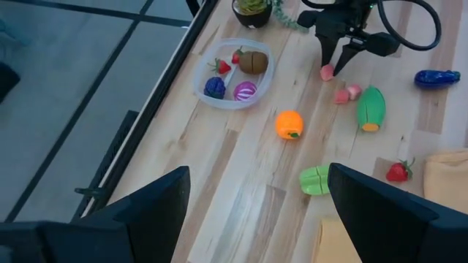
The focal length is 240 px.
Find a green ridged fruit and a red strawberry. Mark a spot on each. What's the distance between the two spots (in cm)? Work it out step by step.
Green ridged fruit: at (371, 103), depth ≈ 42.8 cm
Red strawberry: at (400, 172), depth ≈ 38.6 cm
Difference in the image plane ≈ 12.2 cm
Depth difference = 42.8 - 38.6 = 4.2 cm
Distance = √(difference in the image plane² + depth difference²) = √(12.2² + 4.2²) = 12.9 cm
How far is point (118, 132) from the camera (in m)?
0.924
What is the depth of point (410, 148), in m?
0.420
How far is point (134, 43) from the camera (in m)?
1.981
